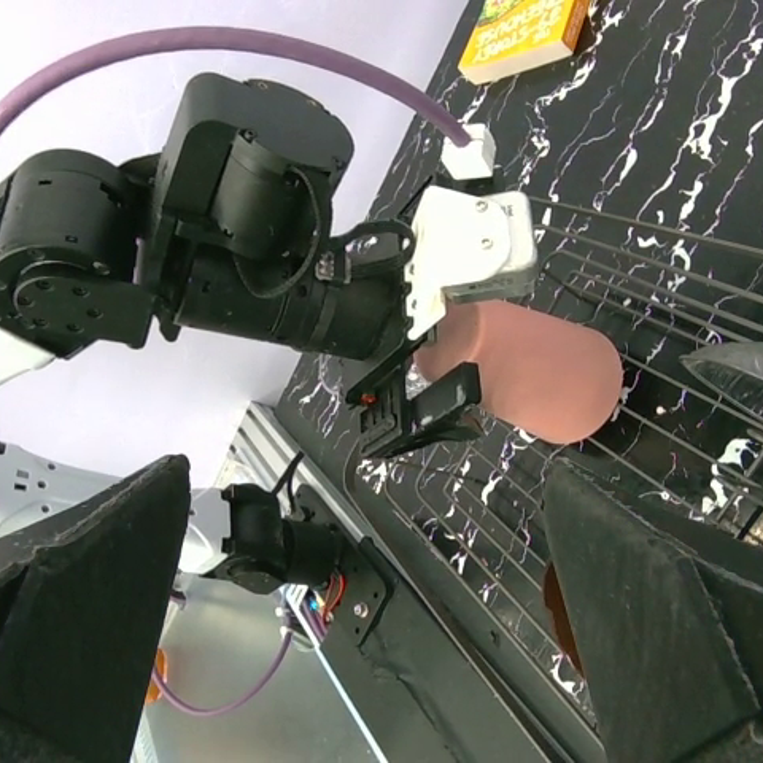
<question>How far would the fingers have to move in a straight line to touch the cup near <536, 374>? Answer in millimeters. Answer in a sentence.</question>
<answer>The cup near <536, 374> sits 256 millimeters from the gripper's fingertips.</answer>
